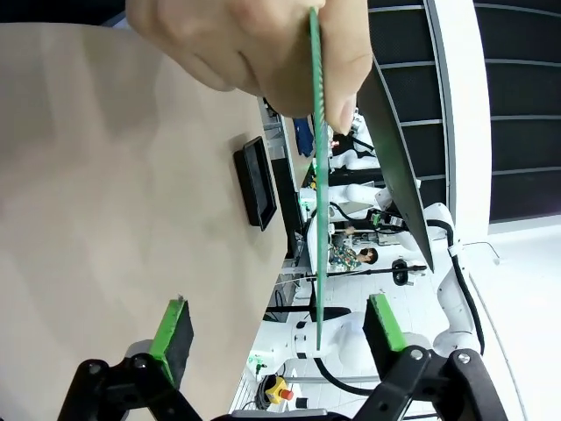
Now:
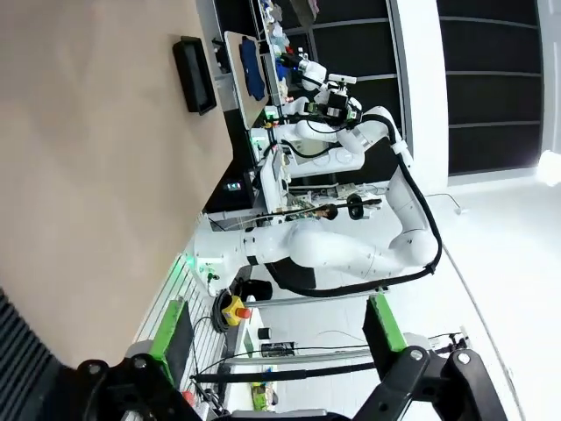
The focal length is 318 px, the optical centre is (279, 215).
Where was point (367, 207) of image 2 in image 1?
[412, 273]
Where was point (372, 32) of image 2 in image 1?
[418, 75]
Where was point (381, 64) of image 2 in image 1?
[427, 108]
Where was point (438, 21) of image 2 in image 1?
[484, 64]
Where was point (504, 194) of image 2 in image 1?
[543, 243]
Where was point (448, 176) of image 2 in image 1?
[489, 224]
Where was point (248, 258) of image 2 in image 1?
[298, 354]
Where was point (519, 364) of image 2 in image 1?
out of view
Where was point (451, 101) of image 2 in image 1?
[495, 147]
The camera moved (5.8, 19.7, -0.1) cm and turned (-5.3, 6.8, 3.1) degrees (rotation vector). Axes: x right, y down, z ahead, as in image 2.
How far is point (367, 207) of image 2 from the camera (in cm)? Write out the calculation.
Same point in image 1: (412, 273)
Lens distortion: too large to triangulate
Depth ≈ 197.9 cm
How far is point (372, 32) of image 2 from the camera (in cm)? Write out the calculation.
Same point in image 1: (418, 75)
Lens distortion: too large to triangulate
Depth ≈ 392.8 cm
